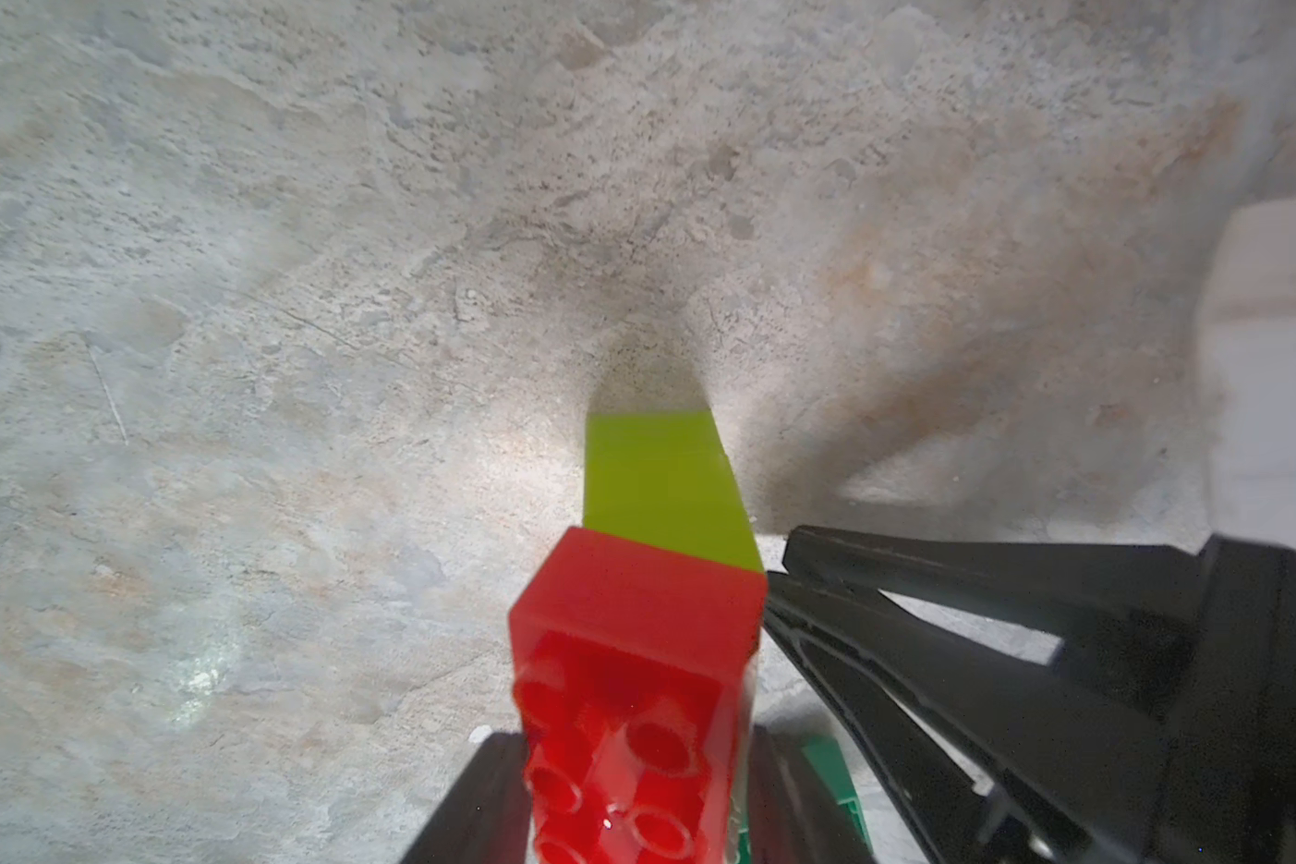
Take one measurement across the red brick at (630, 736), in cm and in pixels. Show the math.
True span ≈ 2.9 cm
Edges: (523, 722), (738, 751)
Span in the image = √((738 − 523)² + (751 − 722)²) = 217 px
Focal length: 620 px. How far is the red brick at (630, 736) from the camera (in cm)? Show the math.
Distance = focal length × true span ÷ span in the image = 620 × 2.9 ÷ 217 = 8.3 cm
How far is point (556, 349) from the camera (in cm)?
14.3
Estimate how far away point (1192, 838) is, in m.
0.084
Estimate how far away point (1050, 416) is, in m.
0.155
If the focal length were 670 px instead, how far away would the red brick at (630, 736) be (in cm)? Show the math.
Distance = focal length × true span ÷ span in the image = 670 × 2.9 ÷ 217 = 9.0 cm
